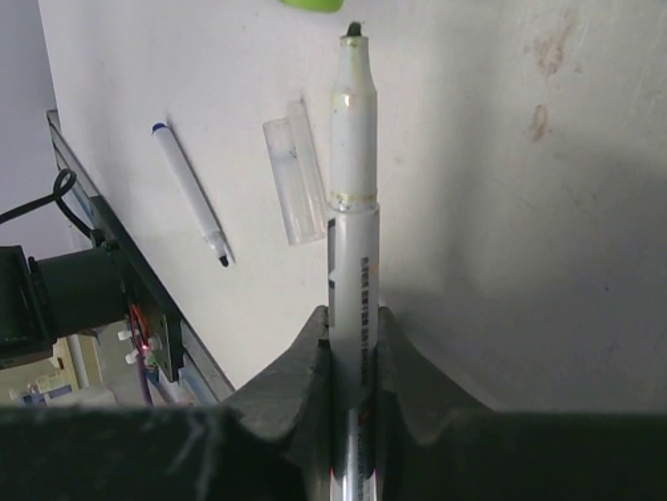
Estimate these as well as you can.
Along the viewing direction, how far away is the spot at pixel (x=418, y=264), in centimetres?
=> 13.4
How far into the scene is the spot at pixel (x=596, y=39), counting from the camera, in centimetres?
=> 8.3
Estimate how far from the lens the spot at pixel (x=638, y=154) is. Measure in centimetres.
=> 8.2
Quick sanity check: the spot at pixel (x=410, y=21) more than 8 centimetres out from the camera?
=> yes
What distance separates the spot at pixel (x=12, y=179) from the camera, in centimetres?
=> 63.7
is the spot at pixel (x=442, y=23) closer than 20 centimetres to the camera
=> yes
